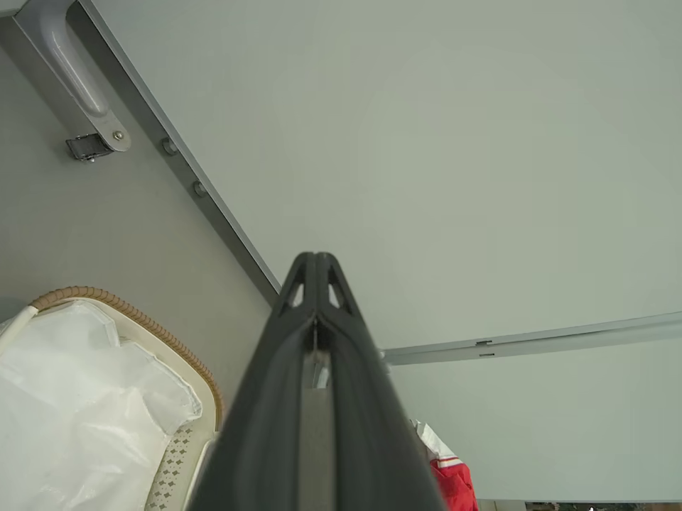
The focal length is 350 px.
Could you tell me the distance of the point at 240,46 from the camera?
1.606ft

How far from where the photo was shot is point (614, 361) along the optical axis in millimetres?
834

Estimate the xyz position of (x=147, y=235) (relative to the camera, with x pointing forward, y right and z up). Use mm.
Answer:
(580, -339, 34)

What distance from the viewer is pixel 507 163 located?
561mm

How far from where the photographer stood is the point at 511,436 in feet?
3.632

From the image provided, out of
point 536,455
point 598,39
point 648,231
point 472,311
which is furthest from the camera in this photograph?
point 536,455

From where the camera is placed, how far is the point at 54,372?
35.1cm

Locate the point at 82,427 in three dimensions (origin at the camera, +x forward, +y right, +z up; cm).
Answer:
(37.7, -30.2, -20.4)

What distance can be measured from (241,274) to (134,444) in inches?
17.22

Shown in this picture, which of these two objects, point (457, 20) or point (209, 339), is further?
point (209, 339)

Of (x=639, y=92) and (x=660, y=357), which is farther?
(x=660, y=357)

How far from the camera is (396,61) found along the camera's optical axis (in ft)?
1.590

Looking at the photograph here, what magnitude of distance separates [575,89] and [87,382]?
727 millimetres

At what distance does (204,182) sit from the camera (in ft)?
2.146

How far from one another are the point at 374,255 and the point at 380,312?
0.573 ft

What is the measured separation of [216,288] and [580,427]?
1.059 meters

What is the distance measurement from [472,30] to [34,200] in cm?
62.0

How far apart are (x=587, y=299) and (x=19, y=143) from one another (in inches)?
39.27

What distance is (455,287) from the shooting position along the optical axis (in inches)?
29.45

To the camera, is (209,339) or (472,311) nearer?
(209,339)

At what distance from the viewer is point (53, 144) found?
1.487 feet

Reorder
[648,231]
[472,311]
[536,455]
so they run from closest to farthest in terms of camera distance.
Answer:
[648,231] → [472,311] → [536,455]

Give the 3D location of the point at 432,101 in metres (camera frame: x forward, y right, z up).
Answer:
(0.515, 0.133, 0.225)
